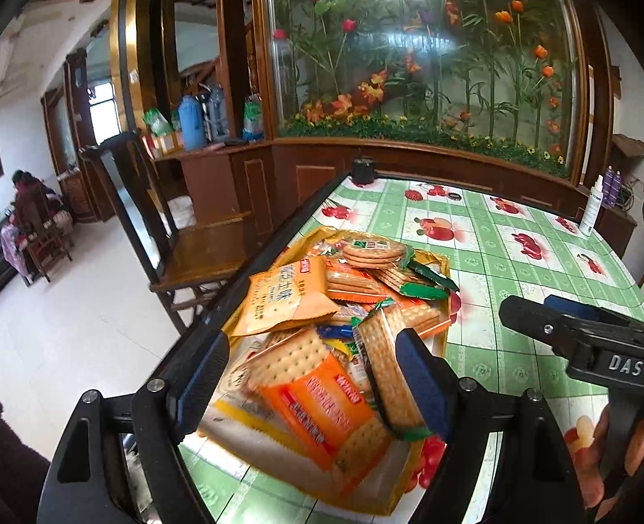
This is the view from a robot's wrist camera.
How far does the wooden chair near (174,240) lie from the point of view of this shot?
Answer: ~975 mm.
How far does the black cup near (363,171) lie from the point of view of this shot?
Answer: ~597 mm.
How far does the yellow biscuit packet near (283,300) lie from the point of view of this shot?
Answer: ~185 mm.
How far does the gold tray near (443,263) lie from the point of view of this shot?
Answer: ~297 mm.
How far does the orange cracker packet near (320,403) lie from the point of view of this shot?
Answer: ~149 mm.
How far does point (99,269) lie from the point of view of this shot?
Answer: ~1664 mm.
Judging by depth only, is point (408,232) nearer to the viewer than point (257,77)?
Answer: Yes.
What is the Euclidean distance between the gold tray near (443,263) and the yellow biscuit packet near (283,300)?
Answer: ~214 mm.
